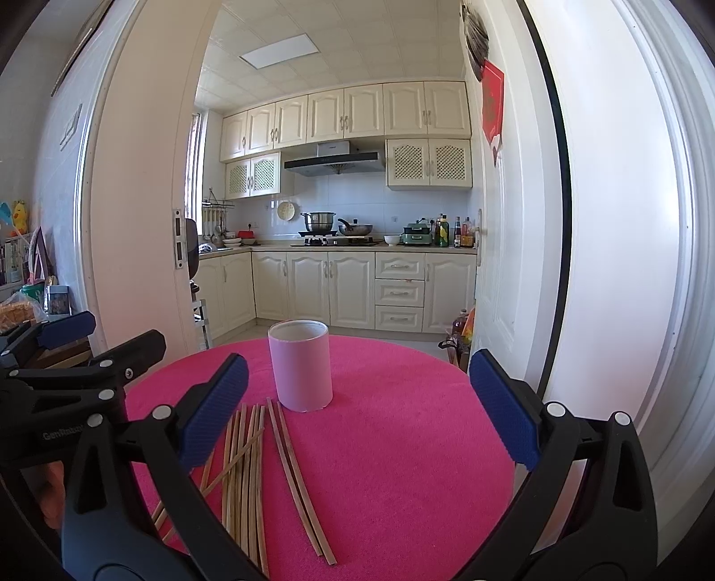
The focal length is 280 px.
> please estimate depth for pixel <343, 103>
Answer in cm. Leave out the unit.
224.0
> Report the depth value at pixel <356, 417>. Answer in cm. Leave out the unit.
33.5
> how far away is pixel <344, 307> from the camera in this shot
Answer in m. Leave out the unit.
2.428
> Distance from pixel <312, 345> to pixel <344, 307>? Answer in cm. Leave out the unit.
211.0
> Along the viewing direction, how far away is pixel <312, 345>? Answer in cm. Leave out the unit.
32.8
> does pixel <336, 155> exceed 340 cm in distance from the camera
no
